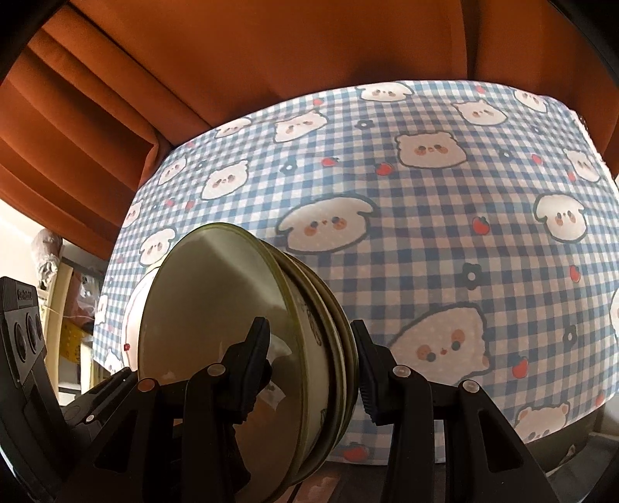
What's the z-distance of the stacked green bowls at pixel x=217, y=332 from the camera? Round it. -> About 13 centimeters
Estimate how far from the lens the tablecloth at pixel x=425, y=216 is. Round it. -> About 24 centimeters
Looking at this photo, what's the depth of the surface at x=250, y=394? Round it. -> About 7 centimeters
